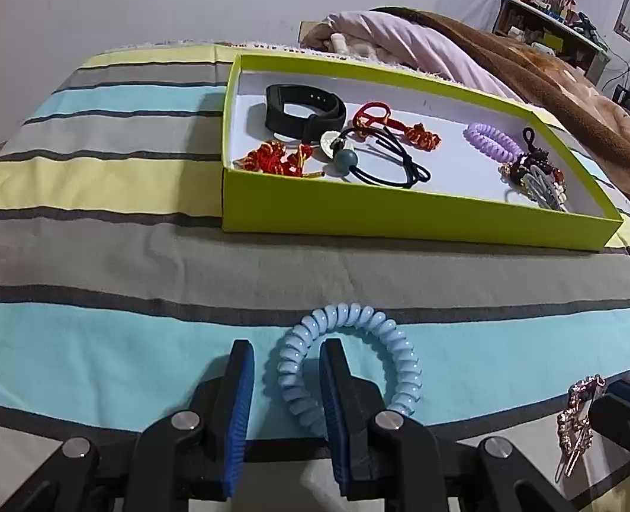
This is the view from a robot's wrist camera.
Operator: How far back from the lens is the spot at pixel (368, 426)? I need it in m. No need to be exact.
Robot: ~0.08m
Operator: closer one? the spot at pixel (97, 430) / the spot at pixel (426, 397)
Robot: The spot at pixel (97, 430)
Operator: Out of the spot at pixel (436, 492) and the spot at pixel (517, 16), which one is the farther away?
Robot: The spot at pixel (517, 16)
Operator: Tell me the distance between the camera and the spot at pixel (469, 471). I need it in m. No need to be exact.
Robot: ~0.07m
